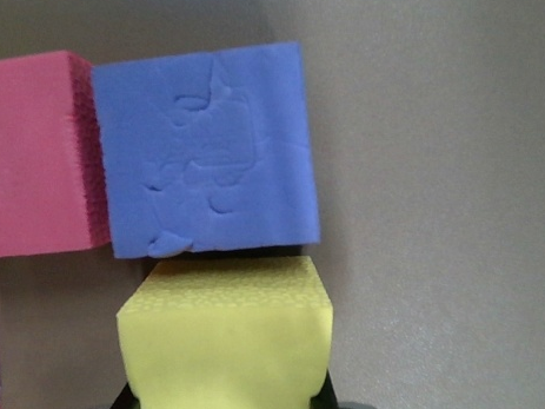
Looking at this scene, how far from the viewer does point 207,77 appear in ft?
0.439

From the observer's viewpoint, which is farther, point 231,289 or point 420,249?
point 420,249

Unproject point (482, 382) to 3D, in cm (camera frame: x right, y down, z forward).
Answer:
(8.9, 7.5, 19.2)

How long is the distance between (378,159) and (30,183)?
130mm

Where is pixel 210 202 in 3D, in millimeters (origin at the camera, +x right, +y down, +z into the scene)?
(-19, -1, 135)

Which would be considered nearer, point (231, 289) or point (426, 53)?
point (231, 289)

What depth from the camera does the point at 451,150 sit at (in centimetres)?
18.9

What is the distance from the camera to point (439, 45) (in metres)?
0.187

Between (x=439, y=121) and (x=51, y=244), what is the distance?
0.153 metres

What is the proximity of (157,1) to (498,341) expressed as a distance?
20.3 cm

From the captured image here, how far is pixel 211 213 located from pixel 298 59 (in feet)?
0.170

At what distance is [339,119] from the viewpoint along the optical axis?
191 millimetres

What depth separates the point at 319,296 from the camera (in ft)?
0.425

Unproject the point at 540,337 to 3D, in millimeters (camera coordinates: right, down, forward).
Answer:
(112, 56, 190)

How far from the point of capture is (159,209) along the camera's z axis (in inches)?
5.34

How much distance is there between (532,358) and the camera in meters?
0.191

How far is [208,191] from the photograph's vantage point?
0.135 m

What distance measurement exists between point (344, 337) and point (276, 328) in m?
0.079

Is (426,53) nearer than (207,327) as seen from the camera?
No

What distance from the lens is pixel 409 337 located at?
0.193 meters

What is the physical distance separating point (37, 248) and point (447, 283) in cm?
15.7
